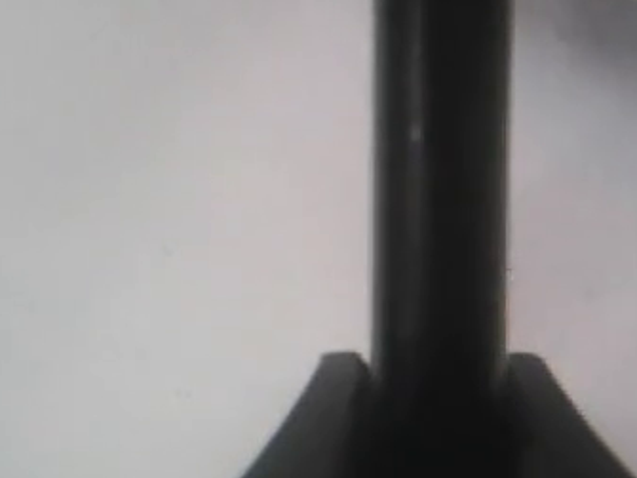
Question: Given the point at <362, 383> and the table at <103, 193>, return the one farther from the camera.
Answer: the table at <103, 193>

Question: What distance is the point at <278, 199> from the camera at in inches?
Answer: 5.3 inches

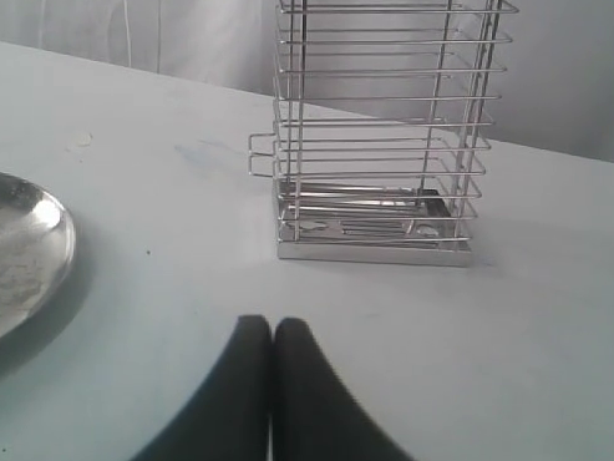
Question: Given the point at <482, 361> and the point at <87, 56>, return the one farther from the camera.
Answer: the point at <87, 56>

Question: What distance is the point at <145, 330> from the camera at in inches?
Answer: 14.9 inches

